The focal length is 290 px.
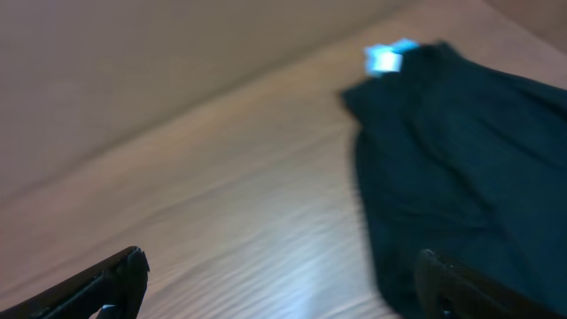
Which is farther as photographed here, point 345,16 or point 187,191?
point 345,16

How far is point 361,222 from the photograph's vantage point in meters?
0.358

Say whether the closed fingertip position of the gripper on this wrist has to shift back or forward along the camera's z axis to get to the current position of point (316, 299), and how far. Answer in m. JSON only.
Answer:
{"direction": "forward", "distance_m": 0.233}

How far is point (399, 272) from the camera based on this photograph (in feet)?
1.035

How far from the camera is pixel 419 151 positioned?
0.368m

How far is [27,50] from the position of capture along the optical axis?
1.094 ft

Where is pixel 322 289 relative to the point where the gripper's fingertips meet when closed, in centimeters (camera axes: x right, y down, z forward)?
(4.8, 11.7, 23.6)

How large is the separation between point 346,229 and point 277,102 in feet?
0.763

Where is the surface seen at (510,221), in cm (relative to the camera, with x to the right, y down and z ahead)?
(24.3, 6.7, 30.1)

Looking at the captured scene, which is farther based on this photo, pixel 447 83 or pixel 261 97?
pixel 261 97

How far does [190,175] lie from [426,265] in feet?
1.292

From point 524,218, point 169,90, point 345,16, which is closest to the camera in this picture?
point 524,218

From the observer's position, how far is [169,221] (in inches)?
16.07

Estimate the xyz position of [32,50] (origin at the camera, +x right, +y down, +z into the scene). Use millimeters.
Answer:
(-292, -127, 335)

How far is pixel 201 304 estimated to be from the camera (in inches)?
13.69

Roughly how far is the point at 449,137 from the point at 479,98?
8.4 centimetres

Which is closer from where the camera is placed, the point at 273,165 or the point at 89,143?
the point at 273,165

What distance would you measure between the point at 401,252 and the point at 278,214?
15.5 centimetres

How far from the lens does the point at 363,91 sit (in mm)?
434

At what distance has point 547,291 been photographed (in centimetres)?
27.0

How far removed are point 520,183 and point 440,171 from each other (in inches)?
3.19

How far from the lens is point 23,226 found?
45.1cm

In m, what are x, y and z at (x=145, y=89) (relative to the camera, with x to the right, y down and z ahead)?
(-0.210, -0.106, 0.444)

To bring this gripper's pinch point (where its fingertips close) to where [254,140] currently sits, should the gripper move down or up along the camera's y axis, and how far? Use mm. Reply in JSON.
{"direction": "up", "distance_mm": 63}

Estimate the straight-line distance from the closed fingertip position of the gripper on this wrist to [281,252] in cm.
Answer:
27.7

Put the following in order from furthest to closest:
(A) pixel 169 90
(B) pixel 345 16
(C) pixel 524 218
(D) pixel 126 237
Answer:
(B) pixel 345 16 → (A) pixel 169 90 → (D) pixel 126 237 → (C) pixel 524 218

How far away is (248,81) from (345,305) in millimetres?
377
